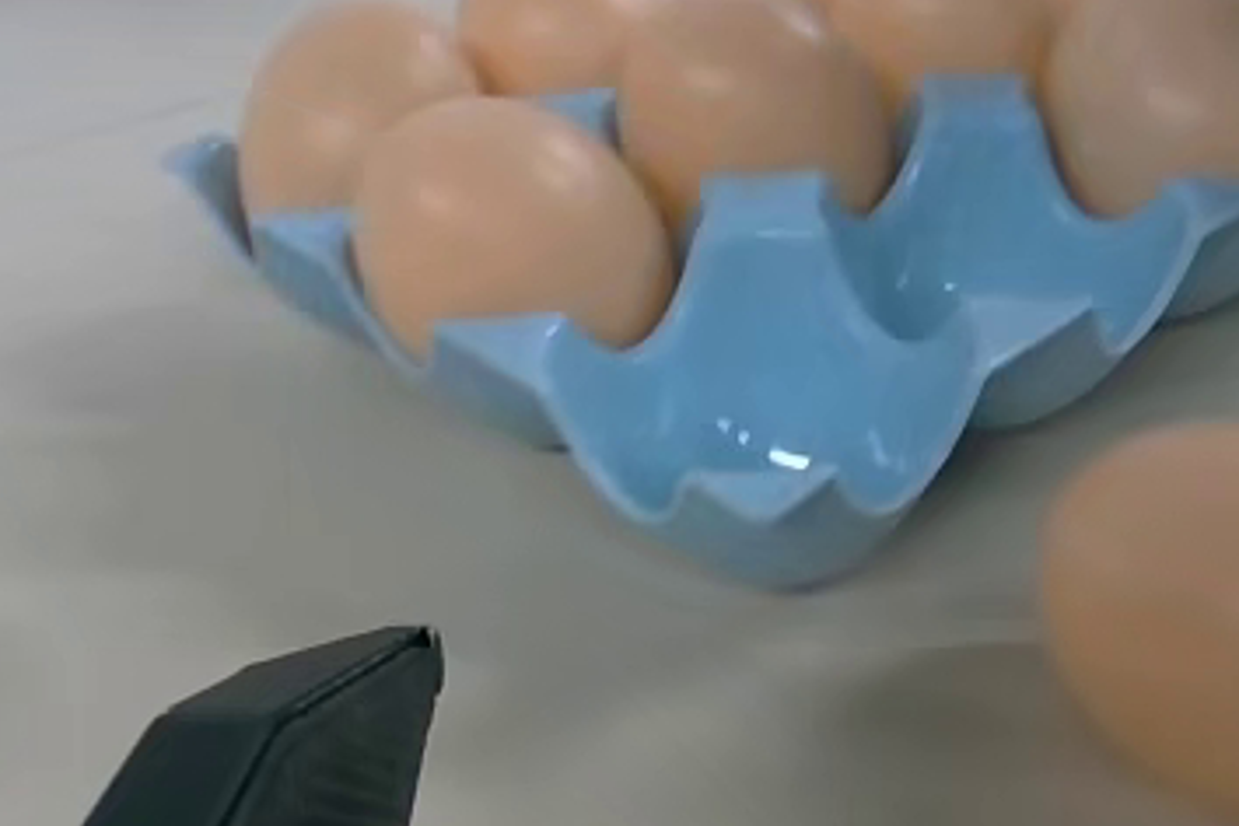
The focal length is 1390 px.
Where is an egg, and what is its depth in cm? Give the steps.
Position in the image: (358, 64)
Opposite edges: (243, 183), (431, 16)
Span in pixels = √((431 − 243)² + (183 − 16)²) = 251 px
Real span ≈ 4.0 cm
Depth = focal length × real span ÷ span in pixels = 1390 × 4.0 ÷ 251 = 22.2 cm
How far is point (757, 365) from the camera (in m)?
0.198
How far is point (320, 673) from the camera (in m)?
0.086
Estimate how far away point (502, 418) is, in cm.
19.2
